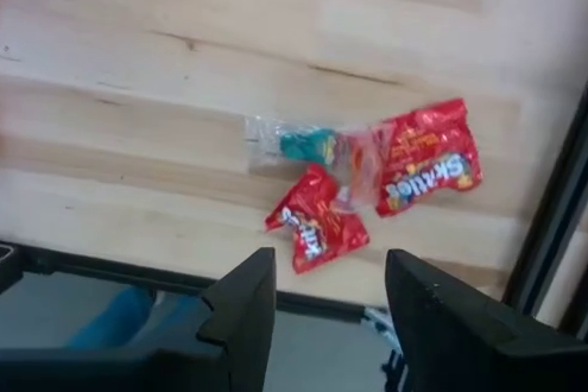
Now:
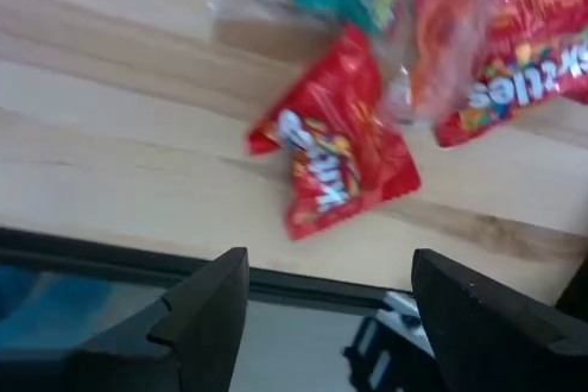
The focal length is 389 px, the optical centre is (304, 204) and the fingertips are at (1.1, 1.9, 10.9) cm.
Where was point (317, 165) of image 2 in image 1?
[305, 233]
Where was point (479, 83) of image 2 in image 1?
[392, 185]
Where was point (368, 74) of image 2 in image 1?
[324, 186]
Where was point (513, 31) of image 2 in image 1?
[404, 157]
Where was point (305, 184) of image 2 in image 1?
[299, 244]
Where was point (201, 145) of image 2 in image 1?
[245, 224]
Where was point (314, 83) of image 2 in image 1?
[296, 193]
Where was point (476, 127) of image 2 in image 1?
[397, 207]
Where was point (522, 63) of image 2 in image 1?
[411, 173]
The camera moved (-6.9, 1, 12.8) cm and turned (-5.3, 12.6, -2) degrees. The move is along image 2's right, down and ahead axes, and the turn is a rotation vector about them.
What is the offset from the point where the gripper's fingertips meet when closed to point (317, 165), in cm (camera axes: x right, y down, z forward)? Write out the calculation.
Match in image 1: (305, 233)
Lens distortion: small
Corrected for the turn = (305, 233) rotated by (5.3, -12.6, 2) degrees = (218, 196)
Shift in x = 218 - 317 = -99 px
Pixels from centre = 218 - 304 = -86 px
Depth = (focal length * move right - pixels from centre * move ahead) / shift = (389 * (-6.9) - (-86) * 12.8) / (-99) = (-2684.1 - (-1100.8)) / (-99) = -1583.3 / (-99) = 16.0 cm
Right of the camera = (x - centre x) * depth / focal length = (317 - 304) * 16.0 / 389 = 0.5 cm
Down from the camera = (y - centre y) * depth / focal length = (165 - 204) * 16.0 / 389 = -1.6 cm
Offset = (right, down, depth) - fingertips = (0.5, -1.6, 16.0) - (1.1, 1.9, 10.9) = (-0.6, -3.5, 5.1) cm
Between the fingers? no
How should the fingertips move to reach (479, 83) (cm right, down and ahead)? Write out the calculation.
Match in image 1: (392, 185)
Lens distortion: small
Corrected for the turn = (392, 185) rotated by (5.3, -12.6, 2) degrees = (307, 151)
Shift in x = 307 - 479 = -172 px
Pixels from centre = 307 - 304 = 3 px
Depth = (focal length * move right - pixels from centre * move ahead) / shift = (389 * (-6.9) - 3 * 12.8) / (-172) = (-2684.1 - 38.4) / (-172) = -2722.5 / (-172) = 15.8 cm
Right of the camera = (x - centre x) * depth / focal length = (479 - 304) * 15.8 / 389 = 7.1 cm
Down from the camera = (y - centre y) * depth / focal length = (83 - 204) * 15.8 / 389 = -4.9 cm
Offset = (right, down, depth) - fingertips = (7.1, -4.9, 15.8) - (1.1, 1.9, 10.9) = (6.0, -6.8, 4.9) cm
Between the fingers? no
